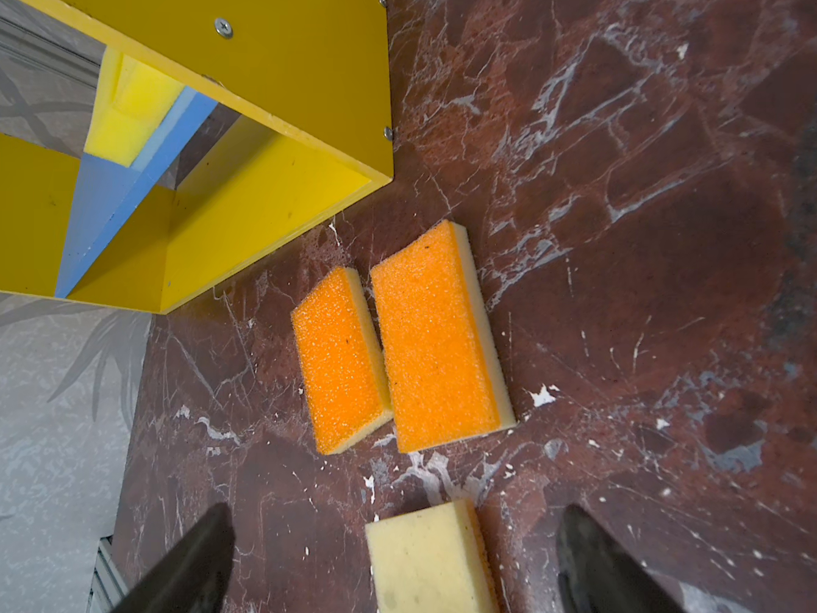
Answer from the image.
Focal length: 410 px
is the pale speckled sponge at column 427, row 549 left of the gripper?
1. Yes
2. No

2

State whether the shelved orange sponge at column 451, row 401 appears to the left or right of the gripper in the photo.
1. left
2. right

2

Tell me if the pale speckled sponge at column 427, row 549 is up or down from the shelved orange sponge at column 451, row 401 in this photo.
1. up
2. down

2

